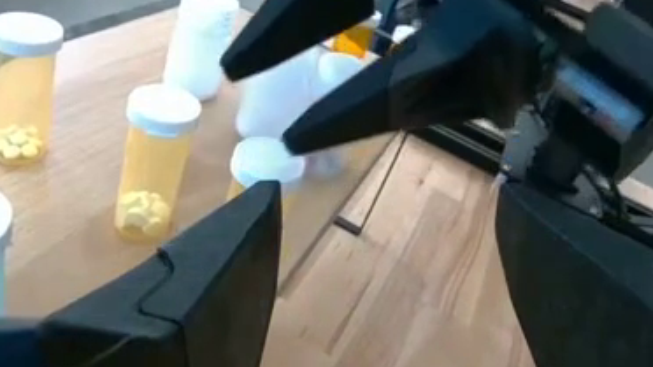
If the hand sits mid-frame, which side of it, left or right, has more room to spare because of the yellow pill bottle located at (162, 107)? Format: JSON
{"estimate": "right"}
Shifting the gripper to the camera's left: is that moving closer to the yellow pill bottle located at (162, 107)? Format: JSON
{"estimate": "yes"}
